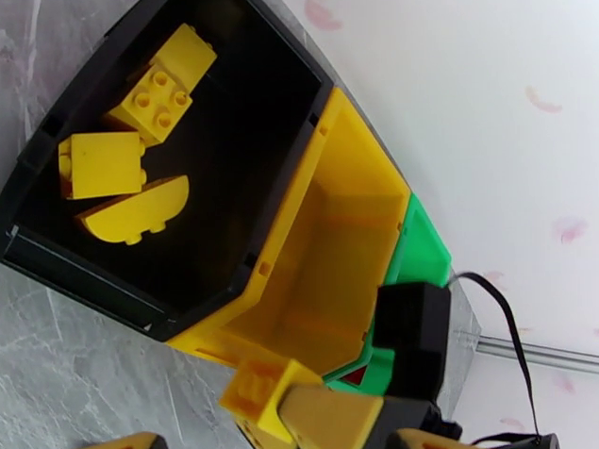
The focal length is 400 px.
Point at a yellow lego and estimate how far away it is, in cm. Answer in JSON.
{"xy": [121, 219], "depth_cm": 18.9}
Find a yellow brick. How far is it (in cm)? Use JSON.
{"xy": [100, 163], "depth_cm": 17.8}
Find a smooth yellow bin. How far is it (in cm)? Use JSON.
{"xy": [305, 308], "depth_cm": 31.1}
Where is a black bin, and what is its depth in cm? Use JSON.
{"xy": [239, 141], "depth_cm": 25.0}
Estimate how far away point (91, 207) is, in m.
0.204
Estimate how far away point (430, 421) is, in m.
0.180
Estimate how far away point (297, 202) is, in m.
0.212
